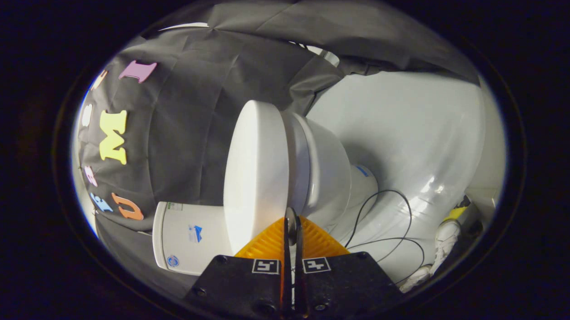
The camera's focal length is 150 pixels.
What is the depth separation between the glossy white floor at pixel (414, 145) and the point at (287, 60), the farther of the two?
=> 37.6 centimeters
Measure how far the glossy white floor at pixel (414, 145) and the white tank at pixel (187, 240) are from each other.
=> 85.8 centimeters
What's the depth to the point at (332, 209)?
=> 20.4 centimeters
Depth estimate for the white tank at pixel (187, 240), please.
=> 32.5 centimeters
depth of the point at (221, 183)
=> 106.8 centimeters
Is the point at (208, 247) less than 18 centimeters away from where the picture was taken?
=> nope
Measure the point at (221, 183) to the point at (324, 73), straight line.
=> 119.2 centimeters
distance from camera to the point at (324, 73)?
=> 79.0 centimeters
